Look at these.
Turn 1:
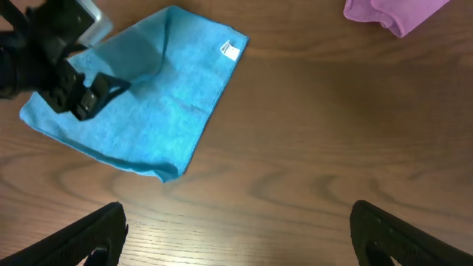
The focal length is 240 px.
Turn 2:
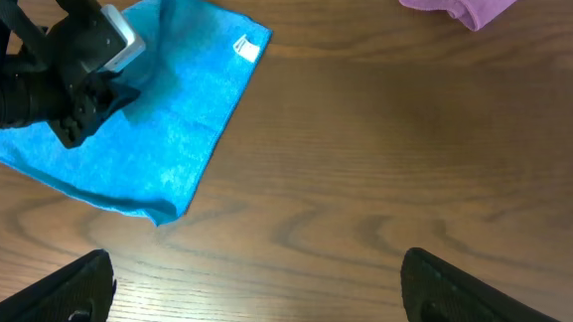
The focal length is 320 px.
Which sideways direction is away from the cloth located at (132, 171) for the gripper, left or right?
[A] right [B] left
A
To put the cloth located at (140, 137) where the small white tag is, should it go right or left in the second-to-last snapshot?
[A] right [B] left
A
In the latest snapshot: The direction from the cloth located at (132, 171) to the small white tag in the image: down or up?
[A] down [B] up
B
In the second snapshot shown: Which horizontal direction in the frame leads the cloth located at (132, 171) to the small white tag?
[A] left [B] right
B
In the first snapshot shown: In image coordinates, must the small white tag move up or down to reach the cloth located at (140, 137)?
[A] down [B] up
A
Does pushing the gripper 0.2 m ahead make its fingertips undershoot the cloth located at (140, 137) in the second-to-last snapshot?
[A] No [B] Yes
B
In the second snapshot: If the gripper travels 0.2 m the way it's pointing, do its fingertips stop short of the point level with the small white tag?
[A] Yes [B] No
A
